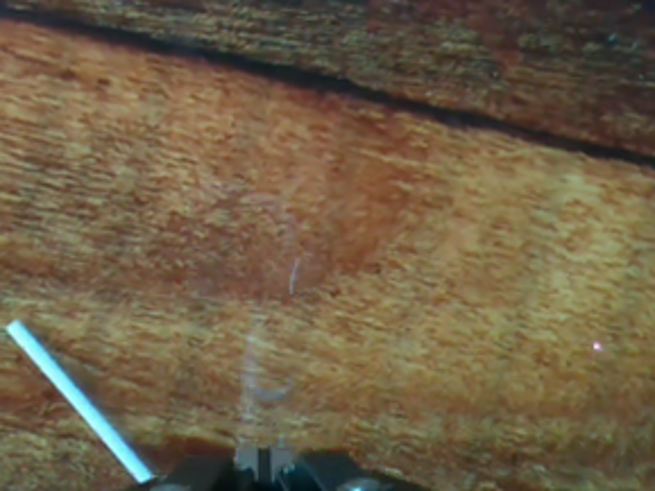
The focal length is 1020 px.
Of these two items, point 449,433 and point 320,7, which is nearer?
point 320,7

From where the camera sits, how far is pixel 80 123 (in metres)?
0.399

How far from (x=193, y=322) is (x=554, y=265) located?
14.3 cm

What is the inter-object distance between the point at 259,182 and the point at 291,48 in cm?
5.4

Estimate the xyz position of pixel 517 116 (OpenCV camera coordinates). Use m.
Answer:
(0.073, -0.050, 0.393)

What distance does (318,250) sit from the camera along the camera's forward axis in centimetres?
40.4

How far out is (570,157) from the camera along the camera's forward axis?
0.394 m

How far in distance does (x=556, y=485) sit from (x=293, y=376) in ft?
0.366

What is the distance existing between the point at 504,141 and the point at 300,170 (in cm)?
7.9

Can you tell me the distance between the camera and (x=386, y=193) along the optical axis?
39.9cm

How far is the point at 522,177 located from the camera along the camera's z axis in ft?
1.300

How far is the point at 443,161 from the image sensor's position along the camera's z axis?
1.301 feet

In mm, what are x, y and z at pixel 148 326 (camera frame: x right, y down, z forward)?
(-72, 33, 411)

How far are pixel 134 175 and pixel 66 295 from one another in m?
0.057

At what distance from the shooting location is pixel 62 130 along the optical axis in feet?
1.311

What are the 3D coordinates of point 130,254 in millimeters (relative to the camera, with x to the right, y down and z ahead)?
(-79, 4, 407)

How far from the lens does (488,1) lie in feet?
1.268

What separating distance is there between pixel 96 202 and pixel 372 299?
0.116 meters

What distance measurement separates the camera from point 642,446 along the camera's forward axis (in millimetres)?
411

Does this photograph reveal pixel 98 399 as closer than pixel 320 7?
No
